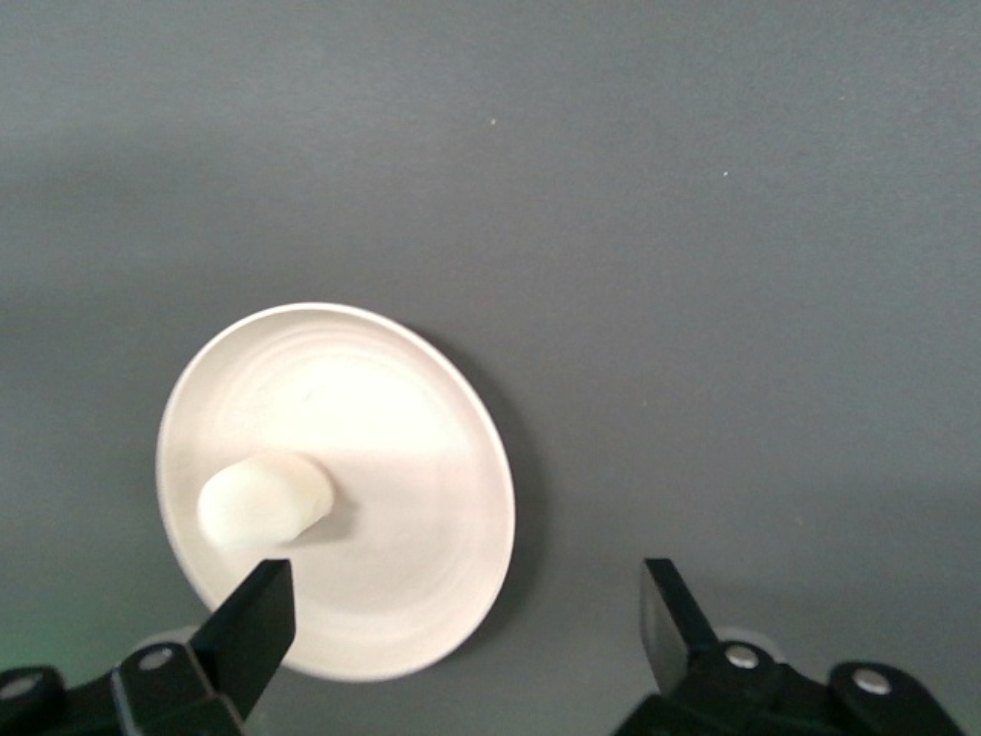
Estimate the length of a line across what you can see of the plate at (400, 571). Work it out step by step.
Real size ≈ 19.4 cm
Edges: (182, 372), (491, 604)
Size in the image = √((491 − 182)² + (604 − 372)²) = 386 px
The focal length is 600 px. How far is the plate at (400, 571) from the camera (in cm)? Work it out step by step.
Distance from the camera = focal length × real size ÷ size in the image = 600 × 19.4 ÷ 386 = 30.2 cm
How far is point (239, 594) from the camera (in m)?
0.132
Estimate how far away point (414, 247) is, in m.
0.294
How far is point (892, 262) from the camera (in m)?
0.249
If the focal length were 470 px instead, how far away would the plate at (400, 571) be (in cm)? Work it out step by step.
Distance from the camera = focal length × real size ÷ size in the image = 470 × 19.4 ÷ 386 = 23.6 cm
